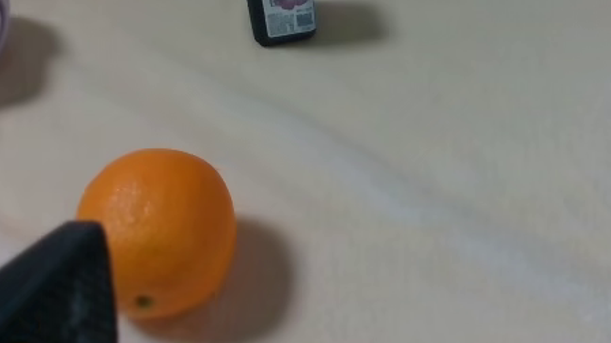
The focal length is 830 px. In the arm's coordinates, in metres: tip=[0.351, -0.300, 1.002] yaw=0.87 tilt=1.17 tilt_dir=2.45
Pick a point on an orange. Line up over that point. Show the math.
Orange: pixel (161, 203)
Going straight down, the gripper lands: below the image
Gap right in the image ≈ -0.098 m
Gap up in the image ≈ 0.150 m
Image right, in the arm's axes = (cos(yaw), sin(yaw)) = (cos(0.87), sin(0.87)) = (0.645, 0.764)
Image up, in the arm's axes = (-sin(yaw), cos(yaw)) = (-0.764, 0.645)
Move = gap right · image right + gap up · image up = -0.098 · (0.645, 0.764) + 0.150 · (-0.764, 0.645) = (-0.178, 0.022) m
Target = tip + move = (0.351, -0.300) + (-0.178, 0.022) = (0.173, -0.278) m
Length of the move = √((-0.178)² + 0.022²) = 0.179 m
Already lined up (within 0.02 m)? 0.179 ≥ 0.02, so no
